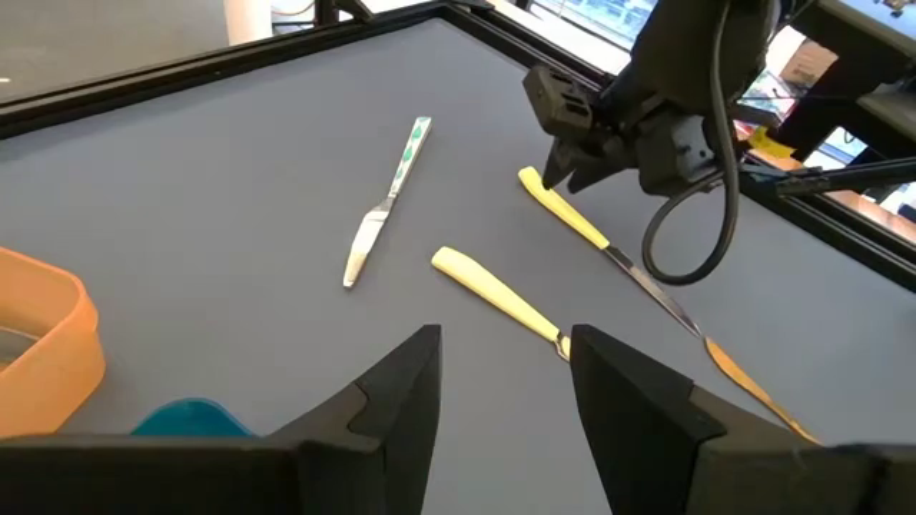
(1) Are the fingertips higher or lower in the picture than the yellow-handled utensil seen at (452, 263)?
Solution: lower
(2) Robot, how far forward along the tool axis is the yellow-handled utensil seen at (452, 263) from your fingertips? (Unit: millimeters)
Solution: 234 mm
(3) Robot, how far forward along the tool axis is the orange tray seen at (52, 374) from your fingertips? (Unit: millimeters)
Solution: 78 mm
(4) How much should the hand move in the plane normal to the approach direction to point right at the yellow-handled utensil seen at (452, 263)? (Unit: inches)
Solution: left 0.7 in / down 2.6 in
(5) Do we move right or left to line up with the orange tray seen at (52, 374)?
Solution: left
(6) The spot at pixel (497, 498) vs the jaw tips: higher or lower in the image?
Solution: lower
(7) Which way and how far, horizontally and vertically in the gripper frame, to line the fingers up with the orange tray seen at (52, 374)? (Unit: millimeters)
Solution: left 194 mm / down 62 mm
